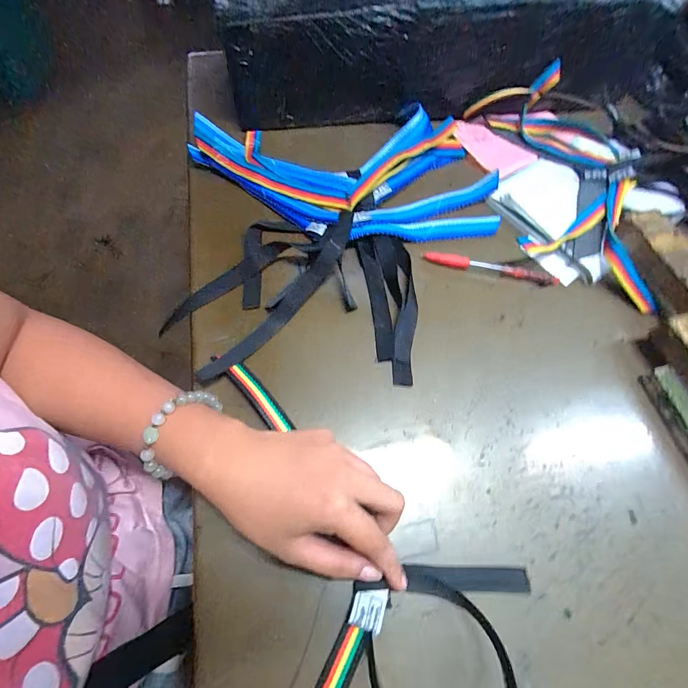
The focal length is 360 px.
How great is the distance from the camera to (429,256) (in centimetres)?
36.7

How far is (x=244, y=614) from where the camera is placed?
0.786 feet

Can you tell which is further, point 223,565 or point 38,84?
point 38,84

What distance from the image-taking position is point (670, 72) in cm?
45.9

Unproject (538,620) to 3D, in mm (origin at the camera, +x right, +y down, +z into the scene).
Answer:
(130, 184, 240)

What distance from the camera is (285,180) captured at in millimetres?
400

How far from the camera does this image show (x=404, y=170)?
40.7 cm

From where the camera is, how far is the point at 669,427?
30.2 cm

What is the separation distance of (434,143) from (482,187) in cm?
7.6

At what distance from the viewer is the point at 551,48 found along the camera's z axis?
41.4 cm

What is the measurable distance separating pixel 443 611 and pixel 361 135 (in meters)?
0.52

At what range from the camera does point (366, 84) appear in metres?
0.43

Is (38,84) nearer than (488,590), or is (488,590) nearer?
(488,590)

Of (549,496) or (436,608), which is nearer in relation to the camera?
(436,608)

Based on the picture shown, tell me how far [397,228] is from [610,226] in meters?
0.21

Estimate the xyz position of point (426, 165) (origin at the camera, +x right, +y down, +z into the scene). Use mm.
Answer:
(99, -214, 433)

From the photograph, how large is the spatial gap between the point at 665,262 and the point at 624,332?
74 millimetres

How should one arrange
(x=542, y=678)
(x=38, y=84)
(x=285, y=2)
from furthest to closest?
(x=38, y=84), (x=285, y=2), (x=542, y=678)

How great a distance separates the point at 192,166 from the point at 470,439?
425mm

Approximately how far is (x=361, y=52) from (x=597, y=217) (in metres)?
0.31

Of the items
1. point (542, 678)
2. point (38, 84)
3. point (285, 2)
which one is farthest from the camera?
point (38, 84)

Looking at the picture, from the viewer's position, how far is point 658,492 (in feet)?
0.91

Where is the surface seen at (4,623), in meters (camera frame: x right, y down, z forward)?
(-0.177, 0.146, 0.188)
